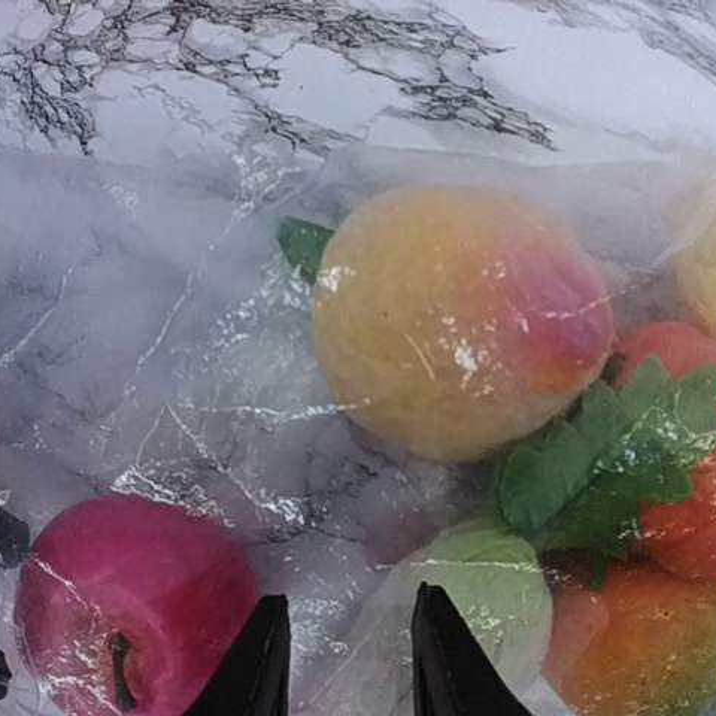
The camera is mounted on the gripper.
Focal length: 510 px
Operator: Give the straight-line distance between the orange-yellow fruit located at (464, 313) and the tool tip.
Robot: 6.5 centimetres
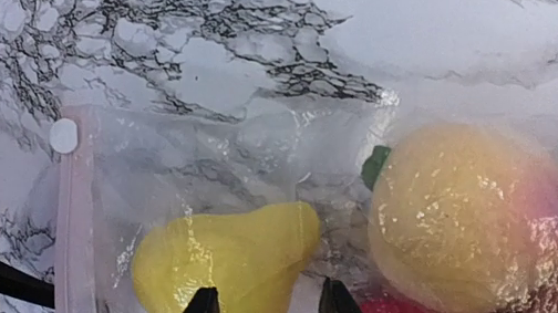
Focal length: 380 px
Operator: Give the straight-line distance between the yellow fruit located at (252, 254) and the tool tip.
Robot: 4.8 centimetres
